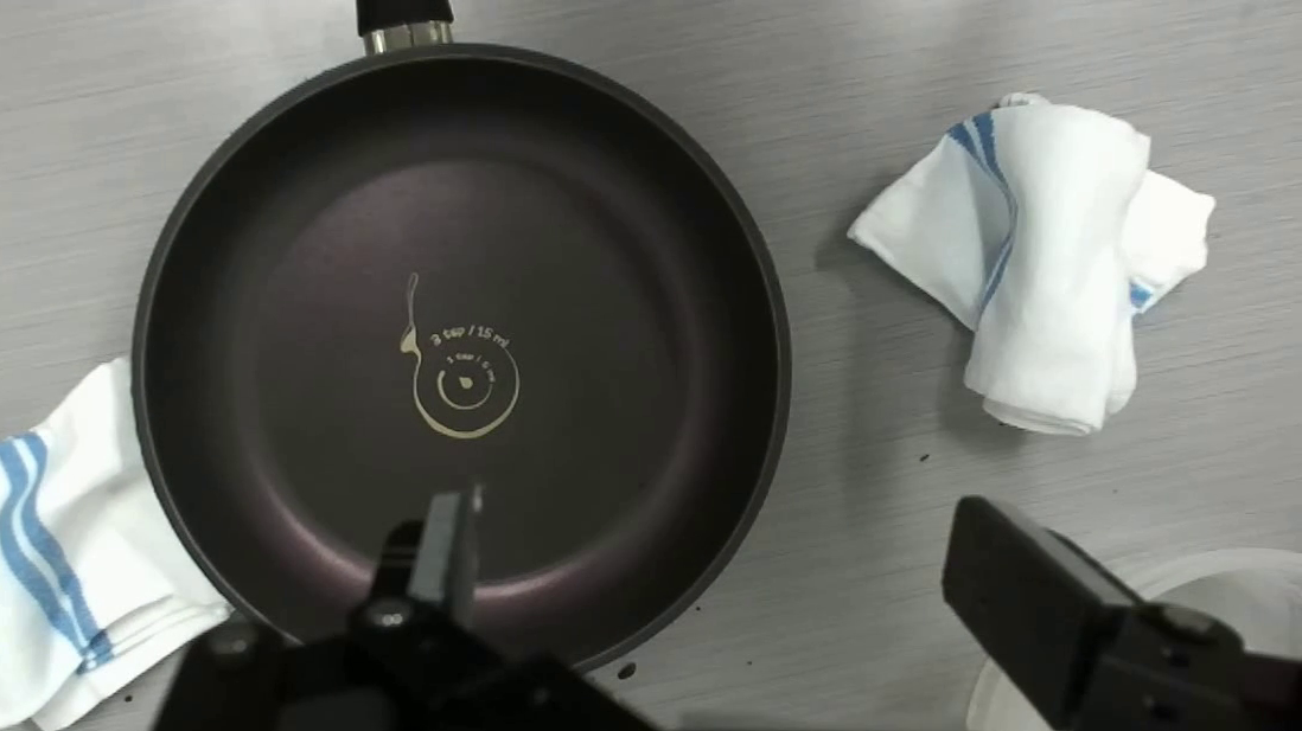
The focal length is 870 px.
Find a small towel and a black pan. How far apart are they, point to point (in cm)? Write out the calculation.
Small towel: pixel (55, 588), depth ≈ 46.5 cm
Black pan: pixel (461, 303), depth ≈ 46.4 cm
Offset across the image ≈ 26.5 cm
Depth offset = 46.5 − 46.4 = 0.1 cm
Total distance = √(offset across the image² + depth offset²) = √(26.5² + 0.1²) = 26.5 cm
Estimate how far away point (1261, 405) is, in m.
0.501
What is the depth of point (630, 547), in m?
0.479
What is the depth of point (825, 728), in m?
0.524
